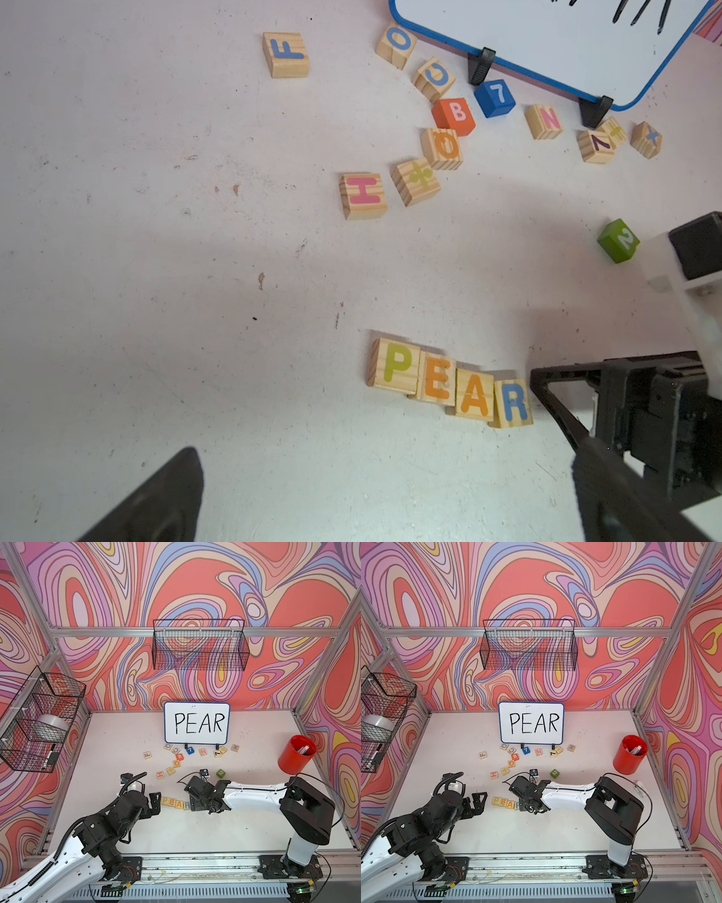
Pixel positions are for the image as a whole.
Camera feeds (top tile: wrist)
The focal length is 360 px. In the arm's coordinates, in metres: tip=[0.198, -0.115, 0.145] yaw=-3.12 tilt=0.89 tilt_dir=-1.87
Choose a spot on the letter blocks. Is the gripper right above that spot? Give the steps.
Letter blocks: at (449, 383)
Going straight down, the gripper lands at: (290, 437)
Offset right in the image ≈ 0.102 m
Offset up in the image ≈ 0.031 m
Image right, in the arm's axes = (cos(yaw), sin(yaw)) = (cos(-3.12), sin(-3.12)) = (-1.000, -0.022)
Image up, in the arm's axes = (-sin(yaw), cos(yaw)) = (0.022, -1.000)
Move = offset right · image right + offset up · image up = 0.102 · (-1.000, -0.022) + 0.031 · (0.022, -1.000) = (-0.101, -0.033) m
Goal = tip + move = (0.198, -0.115) + (-0.101, -0.033) = (0.097, -0.148) m
Length of the move = √((-0.101)² + (-0.033)²) = 0.106 m
Lined up (within 0.02 m)? 0.106 ≥ 0.02, so no
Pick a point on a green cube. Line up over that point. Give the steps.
Green cube: at (619, 239)
Going straight down, the gripper lands at: (290, 437)
Offset right in the image ≈ 0.296 m
Offset up in the image ≈ 0.159 m
Image right, in the arm's axes = (cos(yaw), sin(yaw)) = (cos(-3.12), sin(-3.12)) = (-1.000, -0.022)
Image up, in the arm's axes = (-sin(yaw), cos(yaw)) = (0.022, -1.000)
Move = offset right · image right + offset up · image up = 0.296 · (-1.000, -0.022) + 0.159 · (0.022, -1.000) = (-0.293, -0.166) m
Goal = tip + move = (0.198, -0.115) + (-0.293, -0.166) = (-0.095, -0.281) m
Length of the move = √((-0.293)² + (-0.166)²) = 0.337 m
Lined up before moving (within 0.02 m)? 0.337 ≥ 0.02, so no
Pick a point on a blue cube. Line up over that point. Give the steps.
Blue cube: at (495, 97)
Going straight down, the gripper lands at: (290, 437)
Offset right in the image ≈ 0.169 m
Offset up in the image ≈ 0.277 m
Image right, in the arm's axes = (cos(yaw), sin(yaw)) = (cos(-3.12), sin(-3.12)) = (-1.000, -0.022)
Image up, in the arm's axes = (-sin(yaw), cos(yaw)) = (0.022, -1.000)
Move = offset right · image right + offset up · image up = 0.169 · (-1.000, -0.022) + 0.277 · (0.022, -1.000) = (-0.163, -0.281) m
Goal = tip + move = (0.198, -0.115) + (-0.163, -0.281) = (0.035, -0.396) m
Length of the move = √((-0.163)² + (-0.281)²) = 0.325 m
Lined up before moving (within 0.02 m)? 0.325 ≥ 0.02, so no
